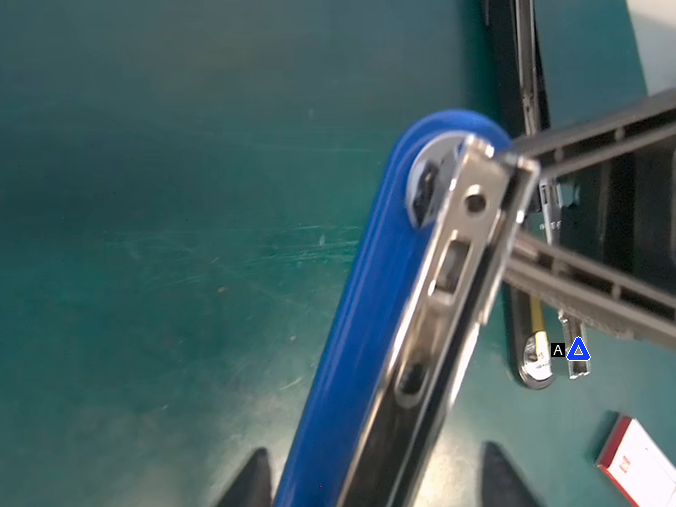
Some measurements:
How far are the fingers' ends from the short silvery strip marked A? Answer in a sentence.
From the end effector fingertips to the short silvery strip marked A it is 0.225 m.
